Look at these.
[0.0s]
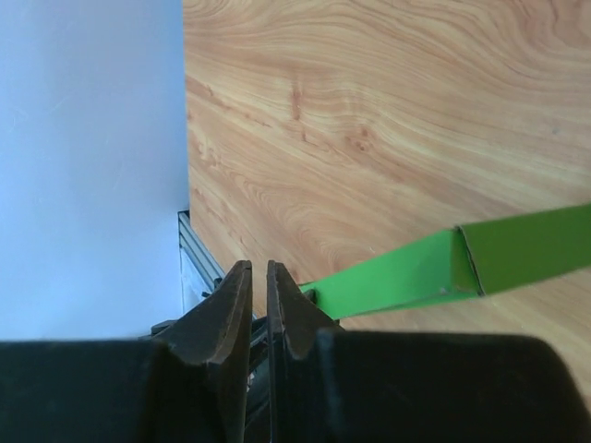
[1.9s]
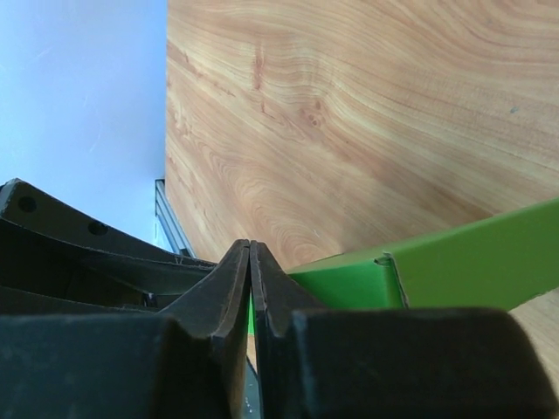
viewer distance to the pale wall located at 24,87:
21.2 in.
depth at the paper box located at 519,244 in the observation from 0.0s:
5.8 in.
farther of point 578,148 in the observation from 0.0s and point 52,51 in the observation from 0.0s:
Point 52,51 in the observation from 0.0s.
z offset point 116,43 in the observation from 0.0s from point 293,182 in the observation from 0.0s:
7.4 in.
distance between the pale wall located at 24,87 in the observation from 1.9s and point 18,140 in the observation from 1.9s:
3.4 in.
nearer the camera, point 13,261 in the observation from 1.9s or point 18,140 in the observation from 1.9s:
Point 13,261 in the observation from 1.9s.
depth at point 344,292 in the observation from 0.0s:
7.6 in.
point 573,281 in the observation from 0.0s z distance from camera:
7.4 in.
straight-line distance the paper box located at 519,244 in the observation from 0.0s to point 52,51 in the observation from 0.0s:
24.6 in.
